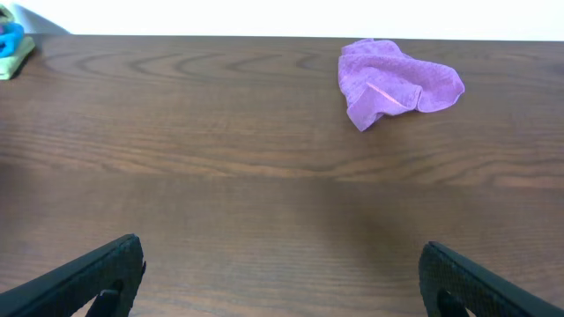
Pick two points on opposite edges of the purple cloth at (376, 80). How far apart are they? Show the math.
Real span ≈ 16.7 cm
Opposite edges: (341, 90), (440, 64)
Apparent span = √((440 - 341)² + (90 - 64)²) = 102 px
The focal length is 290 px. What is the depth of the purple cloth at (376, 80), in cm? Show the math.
Depth = focal length × real span / apparent span = 290 × 16.7 / 102 = 47.5 cm
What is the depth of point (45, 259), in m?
0.35
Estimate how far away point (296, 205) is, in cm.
38.6
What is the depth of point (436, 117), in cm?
47.1
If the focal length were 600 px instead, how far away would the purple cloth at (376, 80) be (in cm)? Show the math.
Depth = focal length × real span / apparent span = 600 × 16.7 / 102 = 98.2 cm
